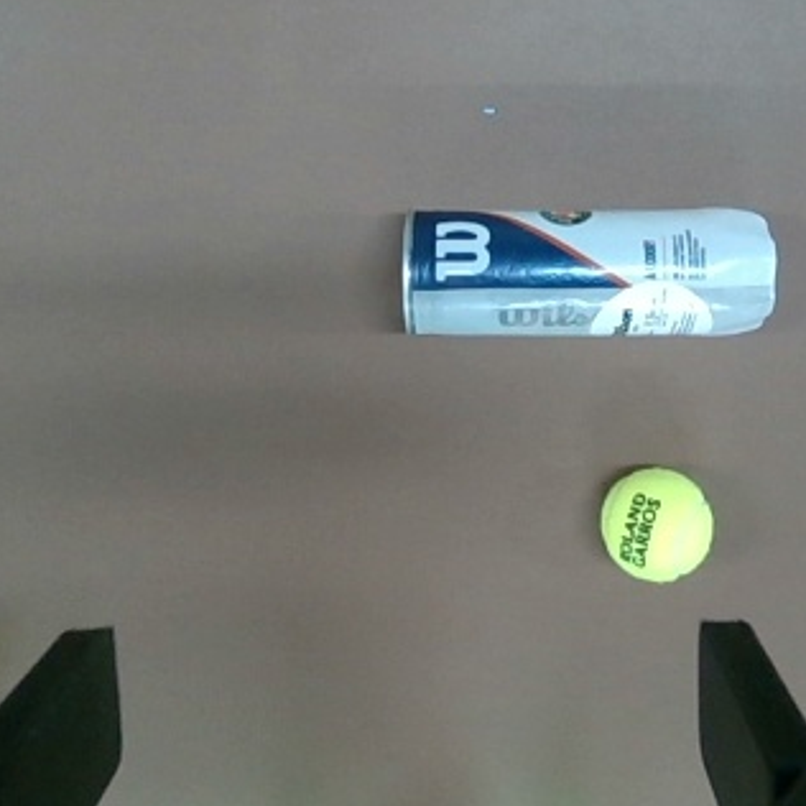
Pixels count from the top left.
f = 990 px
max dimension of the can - 0.208 meters
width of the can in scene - 0.070 meters
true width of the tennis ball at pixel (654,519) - 0.066 meters
